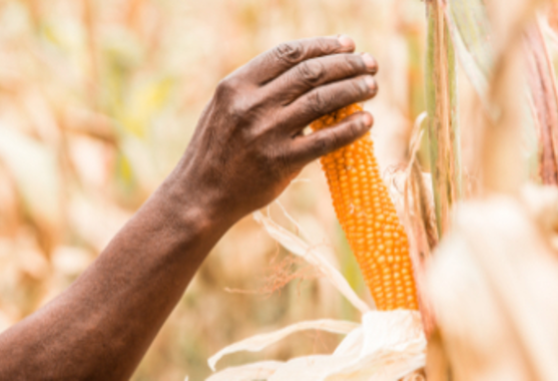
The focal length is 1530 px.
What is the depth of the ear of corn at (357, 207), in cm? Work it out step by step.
Edge pixels: (332, 112), (402, 308)
Real size ≈ 14.9 cm
Apparent size = √((402 - 332)² + (308 - 112)²) = 208 px
Depth = focal length × real size / apparent size = 1530 × 14.9 / 208 = 109.6 cm
